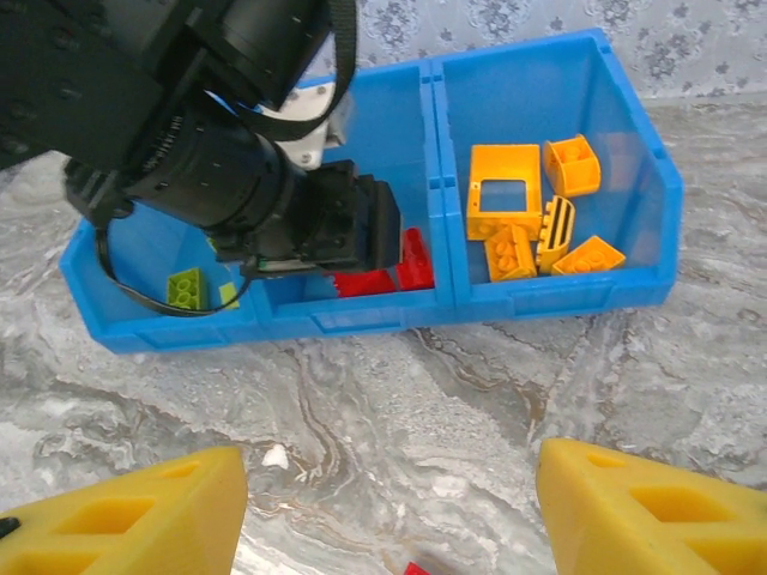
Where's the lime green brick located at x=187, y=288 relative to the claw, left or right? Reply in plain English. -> To center on the lime green brick located at x=187, y=288, the arm must translate left.
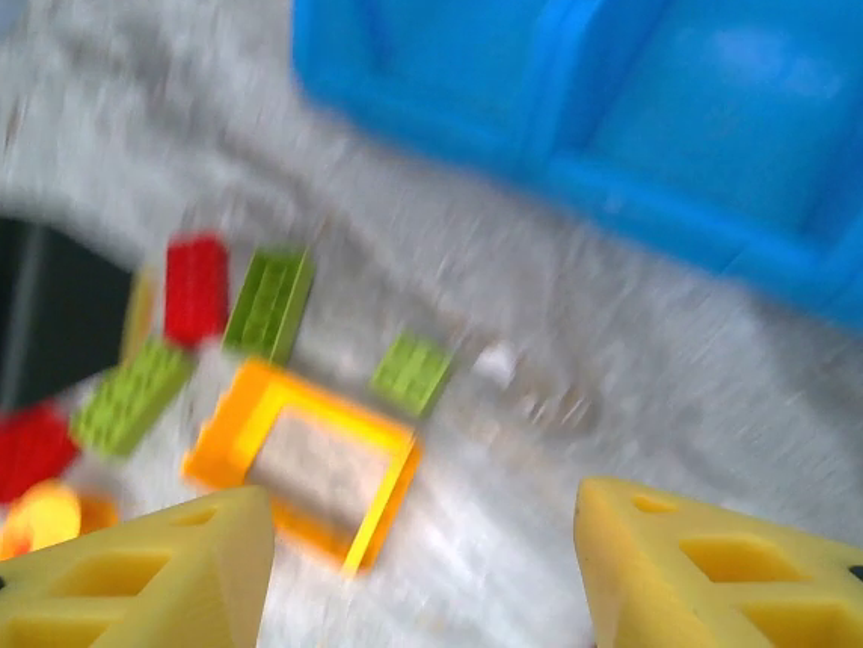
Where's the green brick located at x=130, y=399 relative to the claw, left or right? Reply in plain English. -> To center on the green brick located at x=130, y=399, the arm must translate left.
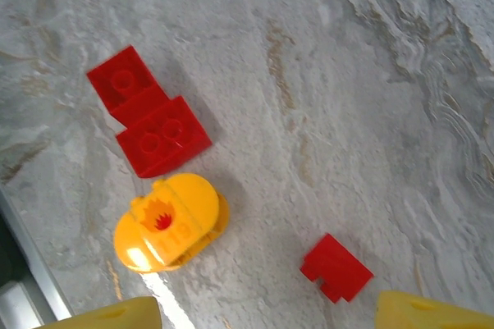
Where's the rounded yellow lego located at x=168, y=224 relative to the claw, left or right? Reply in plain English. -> To center on the rounded yellow lego located at x=168, y=224, the arm must translate left.
